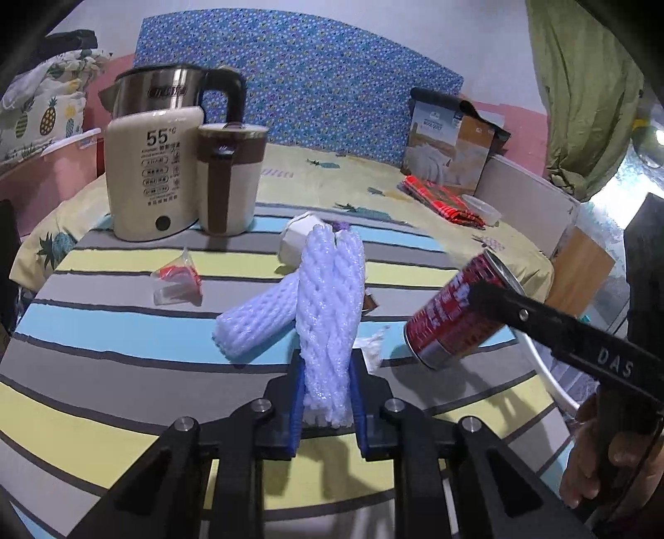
The brown-lidded mug at pixel (228, 183) and the spot at (437, 229) sit about 66.2 centimeters from each other.
The distance separating the crumpled white tissue at pixel (372, 346) and the striped table at pixel (125, 332) is roughly 19.2 centimeters.
A straight line from the spot at (145, 357) to the spot at (279, 352) would be 10.3 centimeters long.
Of the spot at (279, 352) and the brown-lidded mug at pixel (228, 183), the one farther from the camera is the brown-lidded mug at pixel (228, 183).
The depth of the crumpled white tissue at pixel (372, 346) is 16.7 centimeters.
The actual distance between the spot at (285, 451) and the spot at (390, 492) is close to 10.3 centimeters.
In this image, the depth of the striped table at pixel (125, 332) is roughly 15.2 centimeters.
The spot at (285, 451) is at a depth of 6.4 centimeters.
